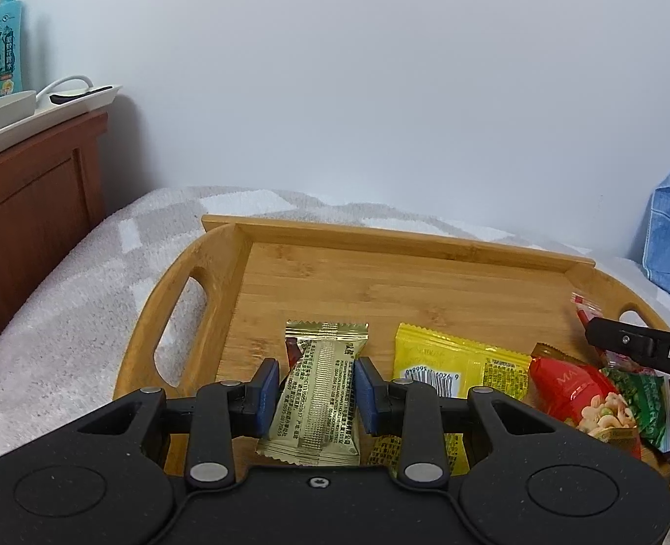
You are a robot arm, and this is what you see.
If I'm looking through this camera, how far away is point (229,88) in inches? Format: JSON
Answer:
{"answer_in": 15.3}
If I'm looking through this camera, how far away is point (495,150) in inches? Format: JSON
Answer:
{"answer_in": 16.6}
If I'm looking through this camera, how far away is point (561,362) in inches? Format: JSON
Answer:
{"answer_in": 6.5}
If I'm looking through this camera, how far away is point (298,10) in inches? Format: JSON
Answer:
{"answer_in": 13.2}
If I'm looking through this camera, how far away is point (88,293) in inches? Format: JSON
Answer:
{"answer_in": 9.3}
If I'm looking through this camera, how far away is point (3,283) in inches? Format: JSON
Answer:
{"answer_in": 8.5}
Estimate the distance between the camera and point (341,18). (Unit: inches) Format: JSON
Answer:
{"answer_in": 13.4}
